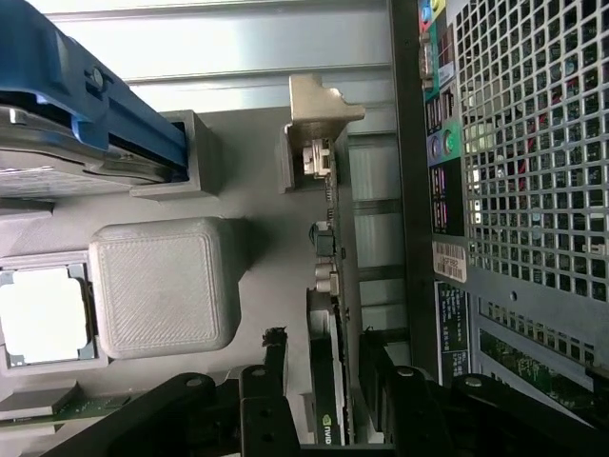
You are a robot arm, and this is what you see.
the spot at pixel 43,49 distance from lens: 2.7 inches
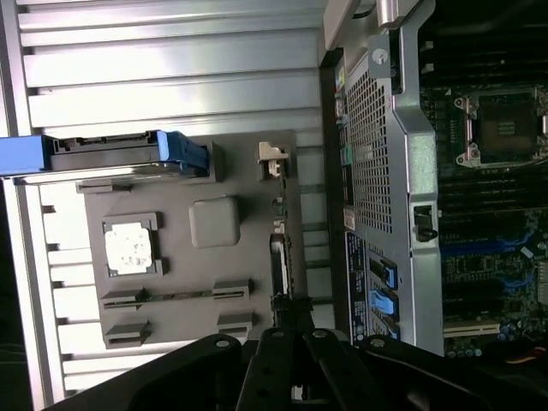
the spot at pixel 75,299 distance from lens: 13.8 inches
